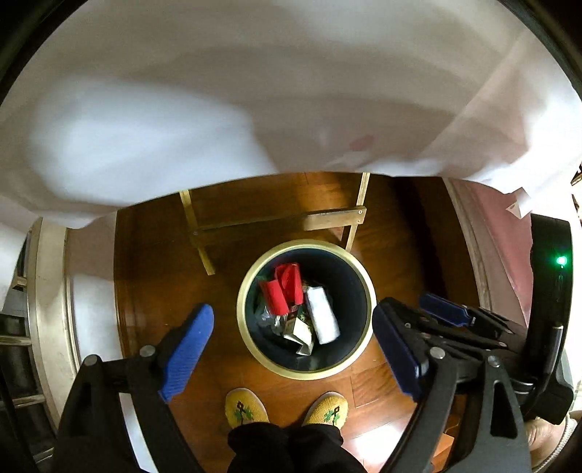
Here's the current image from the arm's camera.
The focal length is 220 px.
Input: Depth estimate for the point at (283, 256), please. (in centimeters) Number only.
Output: 40
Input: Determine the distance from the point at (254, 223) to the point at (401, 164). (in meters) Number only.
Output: 0.38
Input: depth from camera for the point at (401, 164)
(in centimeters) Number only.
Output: 11
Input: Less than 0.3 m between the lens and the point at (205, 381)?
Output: No
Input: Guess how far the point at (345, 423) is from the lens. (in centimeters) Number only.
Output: 50
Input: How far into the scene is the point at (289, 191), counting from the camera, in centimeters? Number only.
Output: 69
